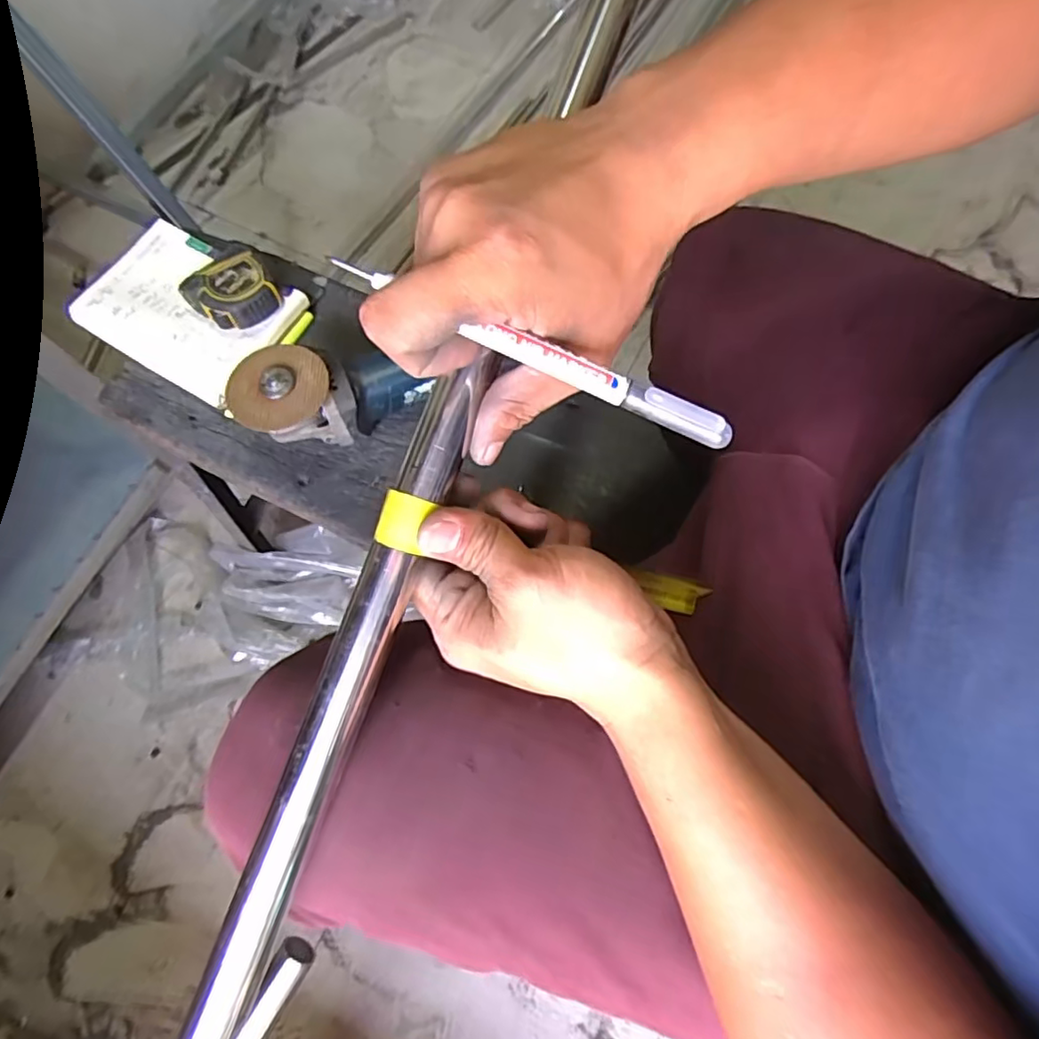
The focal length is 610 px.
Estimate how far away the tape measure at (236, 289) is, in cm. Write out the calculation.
Edge pixels: (195, 311), (262, 263)
Real size parallel to the image plane: about 8.4 cm
Size in the image = sqrt((262 - 195)^2 + (311 - 263)^2) = 82 px
Depth = focal length * real size / size in the image = 610 * 8.4 / 82 = 62.5 cm
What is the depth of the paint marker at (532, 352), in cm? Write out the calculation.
Edge pixels: (333, 263), (733, 436)
Real size parallel to the image plane: about 16.7 cm
Size in the image = sqrt((733 - 333)^2 + (436 - 263)^2) = 436 px
Depth = focal length * real size / size in the image = 610 * 16.7 / 436 = 23.4 cm
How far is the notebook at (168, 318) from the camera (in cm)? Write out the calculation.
Edge pixels: (136, 241), (294, 343)
Real size parallel to the image plane: about 19.8 cm
Size in the image = sqrt((294 - 136)^2 + (343 - 241)^2) = 188 px
Depth = focal length * real size / size in the image = 610 * 19.8 / 188 = 64.2 cm
